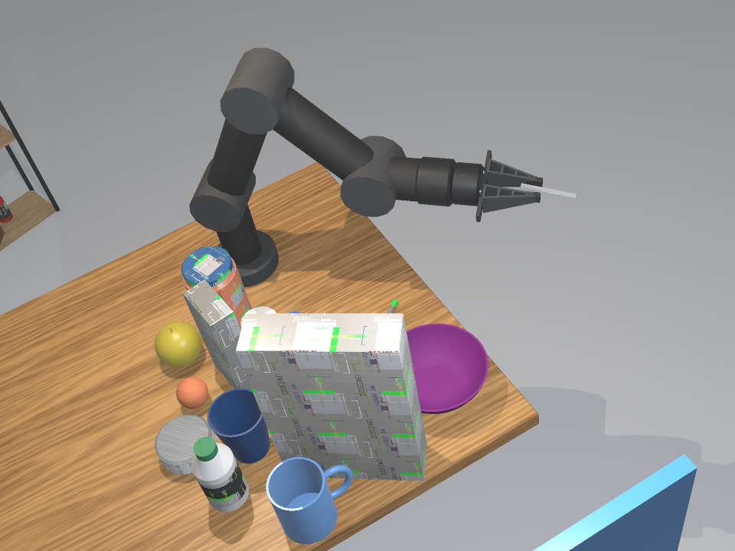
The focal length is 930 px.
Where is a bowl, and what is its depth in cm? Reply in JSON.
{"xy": [446, 366], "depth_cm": 140.1}
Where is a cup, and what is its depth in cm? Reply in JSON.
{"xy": [238, 419], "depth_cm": 135.6}
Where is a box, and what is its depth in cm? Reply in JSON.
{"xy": [217, 330], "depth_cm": 130.8}
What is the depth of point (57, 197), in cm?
318.6
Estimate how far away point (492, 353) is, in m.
2.498
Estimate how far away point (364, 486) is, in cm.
129.3
